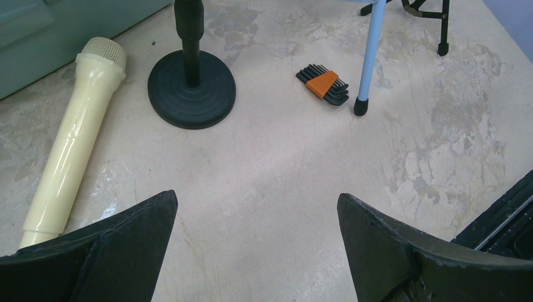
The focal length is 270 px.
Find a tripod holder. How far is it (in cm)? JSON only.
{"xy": [191, 82], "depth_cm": 32.3}
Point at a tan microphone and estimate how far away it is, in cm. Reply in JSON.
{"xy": [100, 60], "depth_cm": 29.1}
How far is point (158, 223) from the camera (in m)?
0.122
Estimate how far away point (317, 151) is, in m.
0.371
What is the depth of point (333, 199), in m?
0.356
